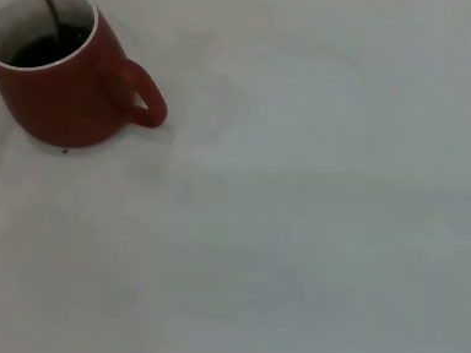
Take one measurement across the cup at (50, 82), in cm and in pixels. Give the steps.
Real span ~ 9.5 cm
Endpoints: (7, 107), (120, 44)
Apparent span = sqrt((120 - 7)**2 + (107 - 44)**2) = 129 px
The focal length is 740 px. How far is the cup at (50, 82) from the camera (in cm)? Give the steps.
Depth = focal length * real span / apparent span = 740 * 9.5 / 129 = 54.5 cm
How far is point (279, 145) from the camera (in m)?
0.57
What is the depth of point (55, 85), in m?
0.52
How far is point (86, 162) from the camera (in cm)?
56.8
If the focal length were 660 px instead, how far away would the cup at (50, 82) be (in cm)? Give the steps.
Depth = focal length * real span / apparent span = 660 * 9.5 / 129 = 48.6 cm
